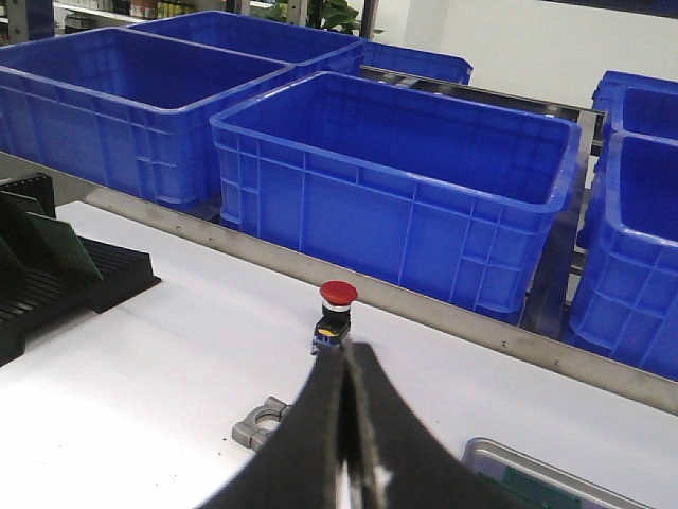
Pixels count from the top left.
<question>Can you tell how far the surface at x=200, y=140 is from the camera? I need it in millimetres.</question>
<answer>728 millimetres.</answer>
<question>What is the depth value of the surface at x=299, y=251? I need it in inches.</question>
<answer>26.9 inches.</answer>
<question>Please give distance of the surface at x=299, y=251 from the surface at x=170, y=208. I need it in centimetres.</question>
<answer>21.2 centimetres.</answer>
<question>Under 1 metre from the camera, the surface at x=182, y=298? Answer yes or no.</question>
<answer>Yes.</answer>
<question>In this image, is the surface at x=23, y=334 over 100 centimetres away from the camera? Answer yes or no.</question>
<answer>No.</answer>
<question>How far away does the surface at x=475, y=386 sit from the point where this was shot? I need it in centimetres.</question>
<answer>53.3 centimetres.</answer>
